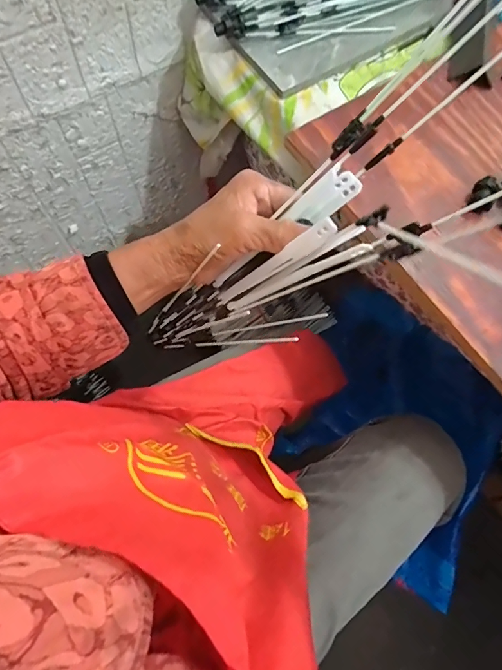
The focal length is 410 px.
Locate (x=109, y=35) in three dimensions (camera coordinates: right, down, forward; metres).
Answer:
(-0.176, -0.372, 0.512)

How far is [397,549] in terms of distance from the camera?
45.5cm

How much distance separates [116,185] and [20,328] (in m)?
0.496

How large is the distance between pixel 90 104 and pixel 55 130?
61 millimetres

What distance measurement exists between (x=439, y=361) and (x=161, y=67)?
2.942 feet

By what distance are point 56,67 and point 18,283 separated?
353 mm

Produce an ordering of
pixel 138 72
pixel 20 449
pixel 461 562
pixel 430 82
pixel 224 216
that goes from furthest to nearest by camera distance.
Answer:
pixel 461 562 > pixel 138 72 > pixel 430 82 > pixel 224 216 > pixel 20 449

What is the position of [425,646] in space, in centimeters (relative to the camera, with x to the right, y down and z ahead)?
(41.0, 73.4, 97.1)

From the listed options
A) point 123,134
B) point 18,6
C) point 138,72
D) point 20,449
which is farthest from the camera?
point 123,134

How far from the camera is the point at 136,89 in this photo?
0.596m

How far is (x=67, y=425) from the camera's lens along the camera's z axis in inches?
9.73

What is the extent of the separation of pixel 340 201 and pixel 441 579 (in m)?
0.956

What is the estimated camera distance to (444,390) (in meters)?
1.033

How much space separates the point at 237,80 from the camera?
0.525m

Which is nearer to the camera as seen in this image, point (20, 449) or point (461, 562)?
point (20, 449)

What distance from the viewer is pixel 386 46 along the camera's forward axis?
0.529 metres

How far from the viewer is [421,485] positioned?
46.4 cm

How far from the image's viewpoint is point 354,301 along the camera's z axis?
3.956ft

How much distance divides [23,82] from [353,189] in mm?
448

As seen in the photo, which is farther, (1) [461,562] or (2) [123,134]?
(1) [461,562]

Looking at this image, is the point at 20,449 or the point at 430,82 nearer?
the point at 20,449

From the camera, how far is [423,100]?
48.1cm

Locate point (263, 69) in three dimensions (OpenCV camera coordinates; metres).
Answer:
(0.015, -0.320, 0.496)
